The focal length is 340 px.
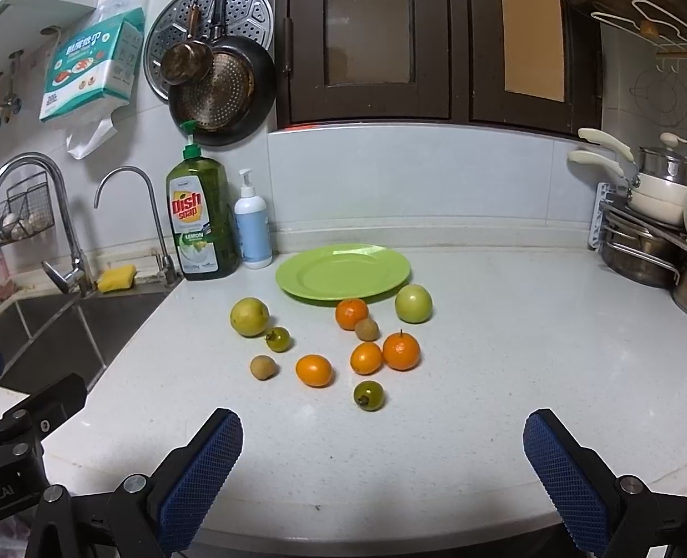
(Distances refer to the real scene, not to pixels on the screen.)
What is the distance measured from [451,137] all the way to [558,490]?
0.653 m

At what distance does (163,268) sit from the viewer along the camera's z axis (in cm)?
62.5

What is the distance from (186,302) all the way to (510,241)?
0.650m

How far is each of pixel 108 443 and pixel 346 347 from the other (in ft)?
0.985

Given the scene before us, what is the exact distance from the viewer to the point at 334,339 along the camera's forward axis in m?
0.416

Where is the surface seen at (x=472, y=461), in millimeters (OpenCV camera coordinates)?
(104, 149, 237)

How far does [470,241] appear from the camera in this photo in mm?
680

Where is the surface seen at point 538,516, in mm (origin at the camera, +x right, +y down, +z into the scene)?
(141, 175, 177)

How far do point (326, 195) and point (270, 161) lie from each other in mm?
133

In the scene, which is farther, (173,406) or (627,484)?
(173,406)

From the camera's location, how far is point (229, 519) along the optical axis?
0.663ft

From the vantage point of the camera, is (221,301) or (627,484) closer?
(627,484)

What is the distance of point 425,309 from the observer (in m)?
0.421

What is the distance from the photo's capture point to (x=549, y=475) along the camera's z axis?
7.6 centimetres

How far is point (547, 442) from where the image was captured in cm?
8.2

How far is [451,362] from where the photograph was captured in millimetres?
356

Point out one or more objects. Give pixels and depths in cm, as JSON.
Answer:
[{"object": "yellow-green pear", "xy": [249, 317], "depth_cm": 41.2}, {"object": "green apple", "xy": [413, 303], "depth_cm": 42.0}, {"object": "pot rack", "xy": [667, 238], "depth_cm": 40.0}, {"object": "green plate", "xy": [344, 272], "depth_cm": 58.3}]

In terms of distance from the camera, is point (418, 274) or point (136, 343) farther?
point (418, 274)
